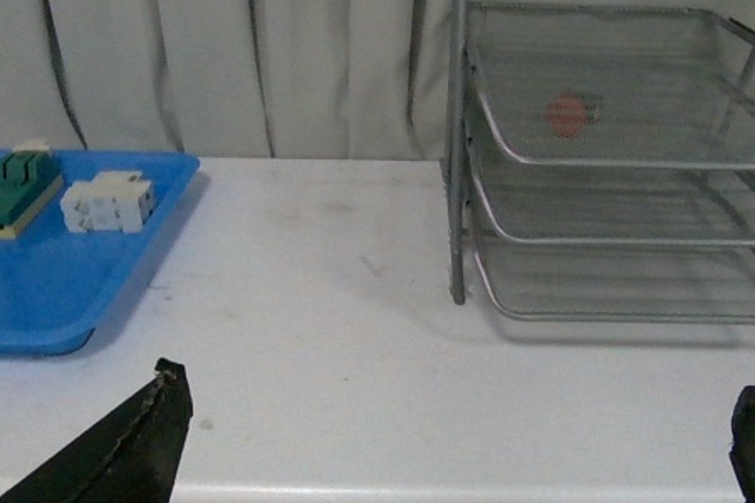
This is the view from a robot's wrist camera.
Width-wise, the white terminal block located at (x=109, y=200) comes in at 8 centimetres.
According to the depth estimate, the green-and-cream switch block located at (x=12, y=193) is 64 centimetres from the camera.
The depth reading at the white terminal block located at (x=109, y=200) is 62 centimetres.
